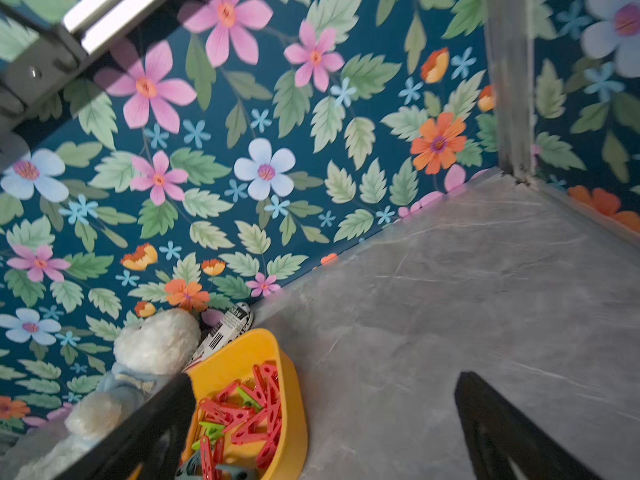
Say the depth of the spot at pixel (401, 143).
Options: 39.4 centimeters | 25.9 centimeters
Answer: 39.4 centimeters
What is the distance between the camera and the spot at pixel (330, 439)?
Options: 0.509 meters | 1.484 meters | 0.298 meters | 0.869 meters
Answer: 0.298 meters
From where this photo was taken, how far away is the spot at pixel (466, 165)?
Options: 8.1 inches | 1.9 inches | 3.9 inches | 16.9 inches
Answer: 16.9 inches
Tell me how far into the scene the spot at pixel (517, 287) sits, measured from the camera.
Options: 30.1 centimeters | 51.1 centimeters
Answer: 30.1 centimeters
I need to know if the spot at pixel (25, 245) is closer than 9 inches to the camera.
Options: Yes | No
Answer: No
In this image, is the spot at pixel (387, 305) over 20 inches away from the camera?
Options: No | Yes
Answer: No
